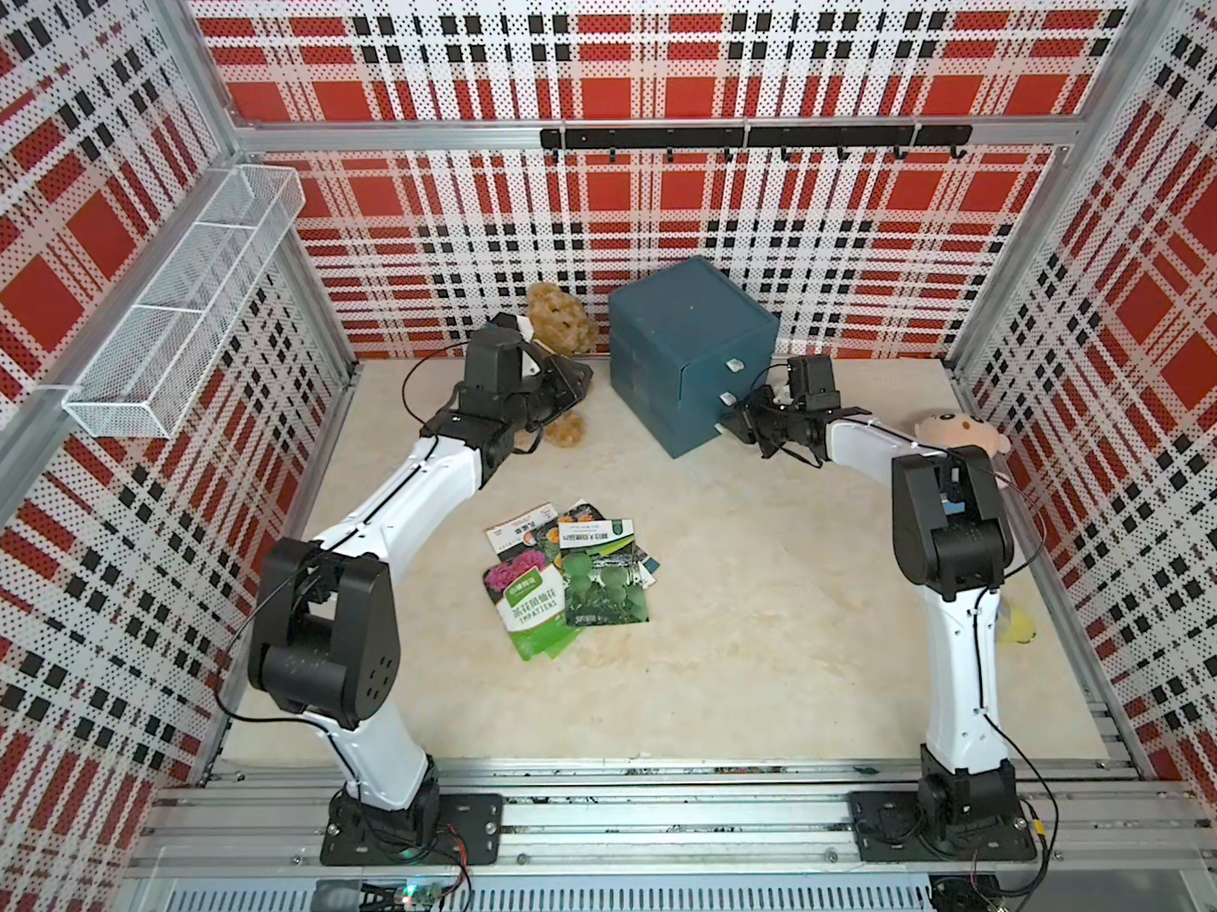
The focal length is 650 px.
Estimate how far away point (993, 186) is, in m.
1.00
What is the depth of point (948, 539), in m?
0.62
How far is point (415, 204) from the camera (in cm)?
103.0
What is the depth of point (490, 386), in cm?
68.7
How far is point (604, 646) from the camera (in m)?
0.90
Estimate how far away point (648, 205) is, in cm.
104.4
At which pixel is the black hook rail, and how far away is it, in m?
(957, 137), 0.909 m
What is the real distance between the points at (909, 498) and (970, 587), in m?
0.11
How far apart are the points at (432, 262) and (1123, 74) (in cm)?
103.9
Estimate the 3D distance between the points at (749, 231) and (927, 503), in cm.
61.1
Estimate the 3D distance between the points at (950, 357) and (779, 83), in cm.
66.2
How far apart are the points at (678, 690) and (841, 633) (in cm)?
24.5
